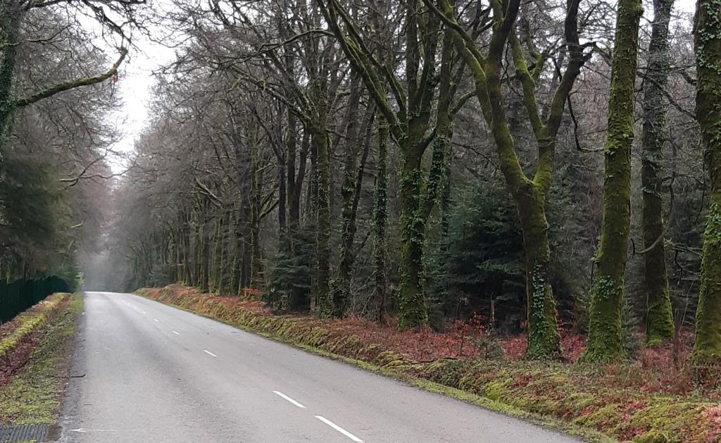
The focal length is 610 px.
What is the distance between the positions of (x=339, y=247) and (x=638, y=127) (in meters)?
15.7

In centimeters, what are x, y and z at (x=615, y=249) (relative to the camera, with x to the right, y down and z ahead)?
(510, 56, 1214)

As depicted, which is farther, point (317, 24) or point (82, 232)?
point (82, 232)

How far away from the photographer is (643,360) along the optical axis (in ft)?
36.2

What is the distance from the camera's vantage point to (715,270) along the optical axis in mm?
9688

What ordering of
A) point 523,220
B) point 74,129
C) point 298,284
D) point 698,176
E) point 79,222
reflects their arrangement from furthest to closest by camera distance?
point 79,222 > point 298,284 > point 74,129 > point 698,176 > point 523,220

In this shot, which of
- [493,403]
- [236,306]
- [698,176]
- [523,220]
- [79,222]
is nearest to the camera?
[493,403]

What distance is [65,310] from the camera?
37.9 m

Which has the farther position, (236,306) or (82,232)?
(82,232)

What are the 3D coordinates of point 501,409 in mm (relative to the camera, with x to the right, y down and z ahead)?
(2373, 3161, 10180)

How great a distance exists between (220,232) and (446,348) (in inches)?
1240

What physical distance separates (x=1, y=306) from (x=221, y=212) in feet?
72.8

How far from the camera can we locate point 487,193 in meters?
20.6

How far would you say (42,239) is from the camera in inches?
1072

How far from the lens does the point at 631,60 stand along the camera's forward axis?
40.8 feet

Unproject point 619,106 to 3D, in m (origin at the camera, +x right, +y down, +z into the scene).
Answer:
(5.32, -2.36, 12.44)

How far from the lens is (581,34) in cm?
1630

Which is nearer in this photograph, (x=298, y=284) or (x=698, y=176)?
(x=698, y=176)

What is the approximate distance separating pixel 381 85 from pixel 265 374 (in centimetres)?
1104

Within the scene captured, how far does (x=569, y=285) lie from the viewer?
799 inches

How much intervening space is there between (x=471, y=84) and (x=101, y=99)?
14.6 metres

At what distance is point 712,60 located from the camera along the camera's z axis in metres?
10.2

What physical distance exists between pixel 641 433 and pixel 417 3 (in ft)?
46.1
